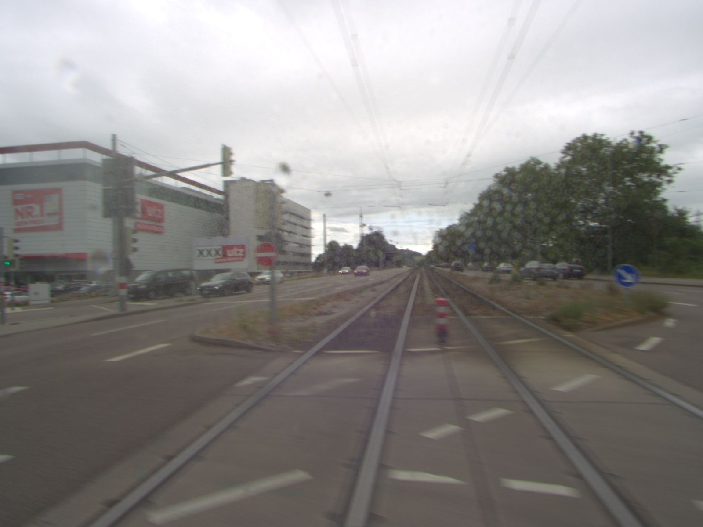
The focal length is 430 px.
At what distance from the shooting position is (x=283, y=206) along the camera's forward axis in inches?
434

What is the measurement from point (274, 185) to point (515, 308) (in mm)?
8942

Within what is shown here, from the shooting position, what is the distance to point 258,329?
9522mm

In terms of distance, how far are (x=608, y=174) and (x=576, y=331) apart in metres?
45.7

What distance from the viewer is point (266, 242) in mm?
10568

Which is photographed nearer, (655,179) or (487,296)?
(487,296)

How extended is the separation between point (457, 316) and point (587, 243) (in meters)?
39.6

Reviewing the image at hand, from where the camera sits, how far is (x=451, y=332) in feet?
30.4

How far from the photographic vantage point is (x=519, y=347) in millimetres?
7547

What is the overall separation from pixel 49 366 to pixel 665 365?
31.2ft

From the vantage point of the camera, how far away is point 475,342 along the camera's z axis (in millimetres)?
8075

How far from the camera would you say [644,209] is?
121 feet

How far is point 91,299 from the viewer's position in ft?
100

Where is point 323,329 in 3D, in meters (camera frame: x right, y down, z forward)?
(-0.66, 1.49, 10.09)

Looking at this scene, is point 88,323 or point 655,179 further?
point 655,179

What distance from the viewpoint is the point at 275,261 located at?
413 inches

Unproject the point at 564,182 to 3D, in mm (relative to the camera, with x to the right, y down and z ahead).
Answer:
(22863, -8287, 46074)

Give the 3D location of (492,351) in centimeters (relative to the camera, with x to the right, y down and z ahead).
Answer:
(238, 144, 723)

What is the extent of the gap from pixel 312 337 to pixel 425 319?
3.94m

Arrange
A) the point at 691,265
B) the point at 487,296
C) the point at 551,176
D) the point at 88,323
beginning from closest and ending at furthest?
the point at 88,323
the point at 487,296
the point at 691,265
the point at 551,176

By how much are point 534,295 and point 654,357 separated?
12453mm

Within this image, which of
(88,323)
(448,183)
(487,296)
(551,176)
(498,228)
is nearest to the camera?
(88,323)

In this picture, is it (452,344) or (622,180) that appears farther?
(622,180)
